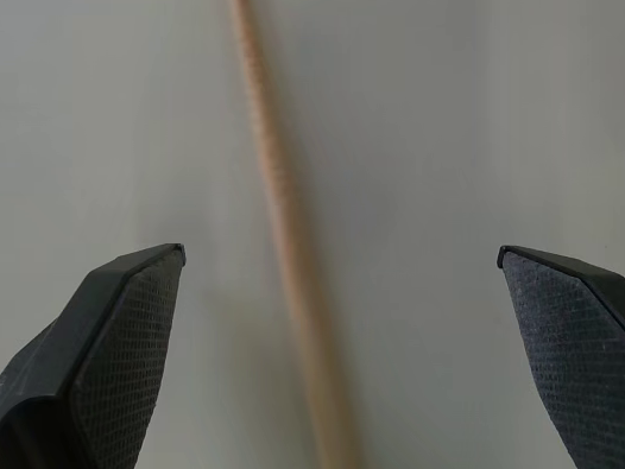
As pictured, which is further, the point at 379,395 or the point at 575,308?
the point at 379,395

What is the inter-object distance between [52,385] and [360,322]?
3.09 inches

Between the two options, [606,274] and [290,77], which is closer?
[606,274]

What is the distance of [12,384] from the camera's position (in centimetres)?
5.7

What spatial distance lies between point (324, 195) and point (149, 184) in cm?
4.5

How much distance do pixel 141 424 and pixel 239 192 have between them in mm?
61

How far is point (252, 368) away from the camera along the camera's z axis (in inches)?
4.52

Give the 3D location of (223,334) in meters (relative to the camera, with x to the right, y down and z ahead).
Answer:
(-0.022, 0.024, 0.114)

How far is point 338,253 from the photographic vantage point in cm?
12.3

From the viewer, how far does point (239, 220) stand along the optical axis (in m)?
0.118

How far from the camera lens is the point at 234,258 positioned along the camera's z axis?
0.117 metres

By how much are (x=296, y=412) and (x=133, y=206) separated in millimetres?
65

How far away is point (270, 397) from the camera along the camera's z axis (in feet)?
0.377

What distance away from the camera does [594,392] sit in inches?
2.80

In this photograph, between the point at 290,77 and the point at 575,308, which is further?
the point at 290,77

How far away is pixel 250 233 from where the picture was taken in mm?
118

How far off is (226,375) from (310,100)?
74mm

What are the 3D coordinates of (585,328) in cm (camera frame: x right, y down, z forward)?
(4.2, 1.4, 7.3)

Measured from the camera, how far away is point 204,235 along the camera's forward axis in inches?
4.58

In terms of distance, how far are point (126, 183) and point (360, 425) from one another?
85 mm

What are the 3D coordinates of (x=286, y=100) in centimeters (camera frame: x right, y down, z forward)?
(-0.7, -3.6, 12.4)
